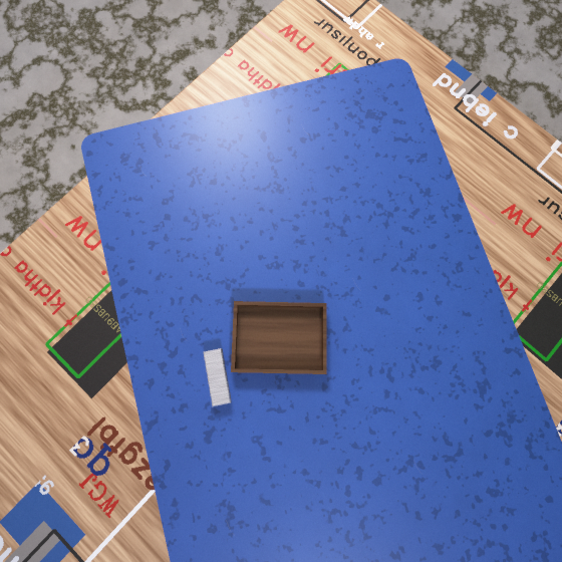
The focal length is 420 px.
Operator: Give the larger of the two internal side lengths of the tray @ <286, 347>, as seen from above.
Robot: about 81 mm
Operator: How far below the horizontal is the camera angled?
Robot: about 78 deg
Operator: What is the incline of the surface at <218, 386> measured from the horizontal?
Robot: about 0 deg
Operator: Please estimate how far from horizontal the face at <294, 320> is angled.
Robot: about 0 deg
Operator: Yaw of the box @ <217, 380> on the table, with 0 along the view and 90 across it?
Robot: about 16 deg
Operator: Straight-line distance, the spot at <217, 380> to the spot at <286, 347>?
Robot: about 71 mm
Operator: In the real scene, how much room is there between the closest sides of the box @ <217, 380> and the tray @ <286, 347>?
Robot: about 5 mm
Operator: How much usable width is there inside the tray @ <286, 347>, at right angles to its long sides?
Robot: about 59 mm
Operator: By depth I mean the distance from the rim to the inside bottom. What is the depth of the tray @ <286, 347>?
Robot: about 11 mm
